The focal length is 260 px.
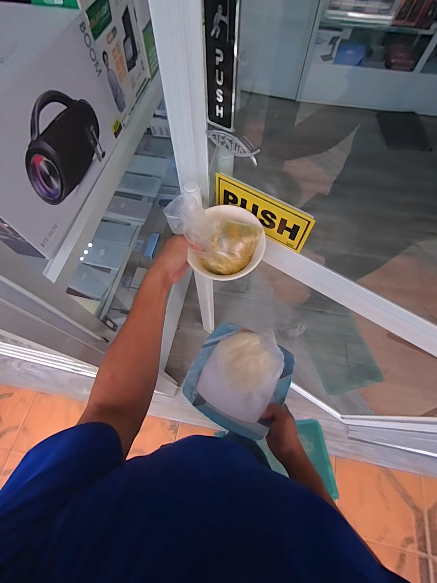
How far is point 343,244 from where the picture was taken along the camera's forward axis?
196.6 centimetres

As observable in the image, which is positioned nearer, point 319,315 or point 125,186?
point 125,186

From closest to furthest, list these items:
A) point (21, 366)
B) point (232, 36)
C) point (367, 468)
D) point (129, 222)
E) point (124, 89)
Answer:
point (232, 36)
point (124, 89)
point (129, 222)
point (367, 468)
point (21, 366)

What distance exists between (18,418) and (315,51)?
10.046 ft

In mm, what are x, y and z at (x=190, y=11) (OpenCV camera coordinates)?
(-32, -320, 294)

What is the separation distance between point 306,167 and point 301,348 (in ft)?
4.619

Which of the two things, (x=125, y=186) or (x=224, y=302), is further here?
(x=224, y=302)

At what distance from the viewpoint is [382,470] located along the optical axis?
1.196 m

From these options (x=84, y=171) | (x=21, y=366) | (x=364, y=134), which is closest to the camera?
(x=84, y=171)

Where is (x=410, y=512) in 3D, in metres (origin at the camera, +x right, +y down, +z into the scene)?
(0.847, 0.972, 1.132)

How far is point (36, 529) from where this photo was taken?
183 mm

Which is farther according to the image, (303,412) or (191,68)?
(303,412)

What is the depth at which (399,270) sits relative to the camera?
159.6 cm

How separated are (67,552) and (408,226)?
2.189m

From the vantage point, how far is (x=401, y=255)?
1.592 m

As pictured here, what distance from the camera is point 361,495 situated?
117.3cm

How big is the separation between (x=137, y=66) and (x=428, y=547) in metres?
2.042

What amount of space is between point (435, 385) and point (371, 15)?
2.409m

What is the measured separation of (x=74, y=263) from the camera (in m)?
0.537

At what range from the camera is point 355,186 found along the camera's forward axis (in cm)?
186.7

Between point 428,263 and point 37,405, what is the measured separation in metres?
2.321

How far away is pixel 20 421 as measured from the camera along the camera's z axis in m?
1.272

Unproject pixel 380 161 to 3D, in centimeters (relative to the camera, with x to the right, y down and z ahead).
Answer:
(110.8, -88.6, 175.8)
